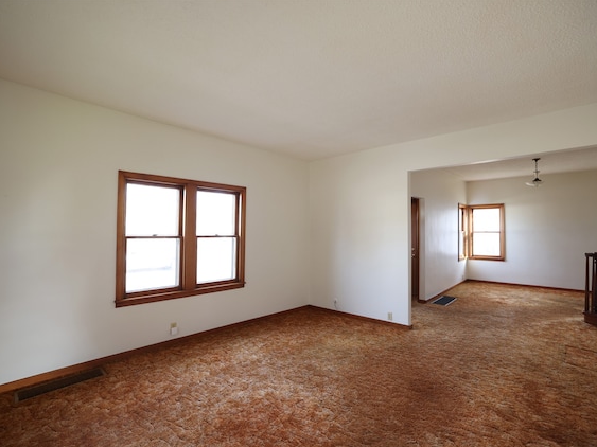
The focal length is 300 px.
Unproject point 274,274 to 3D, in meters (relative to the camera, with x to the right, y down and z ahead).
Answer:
(-0.41, 0.86, 5.13)

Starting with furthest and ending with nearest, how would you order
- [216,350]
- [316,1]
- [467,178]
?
[467,178]
[216,350]
[316,1]

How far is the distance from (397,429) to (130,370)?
2635 millimetres

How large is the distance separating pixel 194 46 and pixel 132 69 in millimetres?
725

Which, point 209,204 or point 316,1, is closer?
point 316,1

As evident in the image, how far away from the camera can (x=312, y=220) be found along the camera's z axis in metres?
5.77

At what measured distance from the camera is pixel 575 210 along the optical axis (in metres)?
6.98

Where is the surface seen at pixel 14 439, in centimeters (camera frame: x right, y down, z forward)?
(-199, 151, 215)

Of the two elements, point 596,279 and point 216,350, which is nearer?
point 216,350

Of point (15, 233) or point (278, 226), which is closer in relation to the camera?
point (15, 233)

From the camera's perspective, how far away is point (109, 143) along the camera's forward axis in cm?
339

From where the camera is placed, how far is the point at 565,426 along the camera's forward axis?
227 centimetres

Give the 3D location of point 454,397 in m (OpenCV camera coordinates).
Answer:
(1.37, 1.53, 2.66)

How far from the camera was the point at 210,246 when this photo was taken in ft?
14.4

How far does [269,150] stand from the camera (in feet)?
16.6

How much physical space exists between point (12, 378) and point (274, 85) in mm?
3566

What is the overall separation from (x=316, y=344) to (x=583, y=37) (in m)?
3.79

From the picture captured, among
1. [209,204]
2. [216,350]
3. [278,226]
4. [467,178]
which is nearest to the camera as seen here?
[216,350]

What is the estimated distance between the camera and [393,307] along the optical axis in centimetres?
461

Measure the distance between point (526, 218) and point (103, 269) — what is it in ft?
29.5

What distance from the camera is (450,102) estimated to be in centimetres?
311

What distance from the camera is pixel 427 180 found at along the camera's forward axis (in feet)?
20.8

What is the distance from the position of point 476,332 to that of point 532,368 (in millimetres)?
1122
